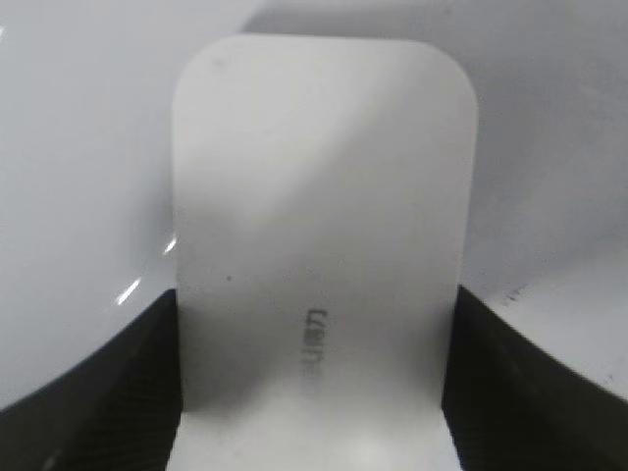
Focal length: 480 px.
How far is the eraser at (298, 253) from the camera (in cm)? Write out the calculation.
Real size ≈ 6.3 cm
Edges: (178, 252), (460, 256)
Apparent size = √((460 - 178)² + (256 - 252)²) = 282 px
Depth = focal length × real size / apparent size = 480 × 6.3 / 282 = 10.7 cm
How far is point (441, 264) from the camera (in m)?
0.108
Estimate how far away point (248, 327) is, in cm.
11.2
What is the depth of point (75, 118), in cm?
13.8
